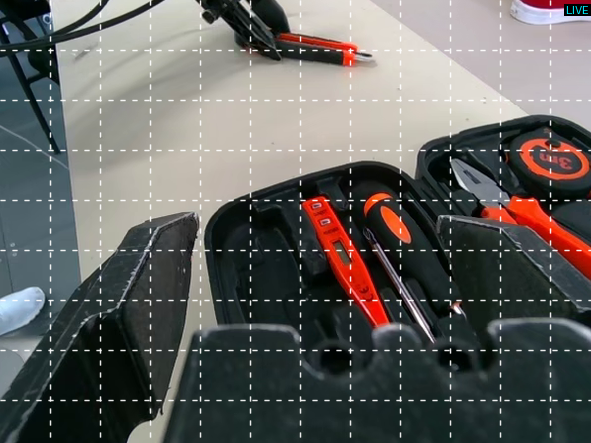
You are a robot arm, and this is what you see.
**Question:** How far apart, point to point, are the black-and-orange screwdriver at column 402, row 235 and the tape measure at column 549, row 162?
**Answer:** Roughly 13 centimeters

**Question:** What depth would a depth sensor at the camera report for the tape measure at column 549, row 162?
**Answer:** Roughly 27 centimeters

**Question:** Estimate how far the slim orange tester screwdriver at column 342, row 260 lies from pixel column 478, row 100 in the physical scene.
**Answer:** Roughly 23 centimeters

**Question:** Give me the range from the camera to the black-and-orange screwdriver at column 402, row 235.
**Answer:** Roughly 23 centimeters

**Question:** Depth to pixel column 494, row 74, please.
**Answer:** Roughly 39 centimeters

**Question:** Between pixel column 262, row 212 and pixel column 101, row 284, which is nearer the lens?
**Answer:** Pixel column 101, row 284

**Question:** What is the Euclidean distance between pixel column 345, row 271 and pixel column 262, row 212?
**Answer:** Roughly 7 centimeters

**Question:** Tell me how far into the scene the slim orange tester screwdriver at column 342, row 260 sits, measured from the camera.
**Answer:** Roughly 23 centimeters

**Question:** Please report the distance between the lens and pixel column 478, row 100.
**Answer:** Roughly 36 centimeters

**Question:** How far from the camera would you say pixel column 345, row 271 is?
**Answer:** Roughly 22 centimeters

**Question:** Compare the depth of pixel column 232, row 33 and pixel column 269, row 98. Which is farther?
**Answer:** Pixel column 232, row 33

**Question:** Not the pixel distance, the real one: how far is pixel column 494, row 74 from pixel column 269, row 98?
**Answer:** Roughly 22 centimeters

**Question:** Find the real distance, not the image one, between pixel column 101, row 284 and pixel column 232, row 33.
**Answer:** Roughly 46 centimeters

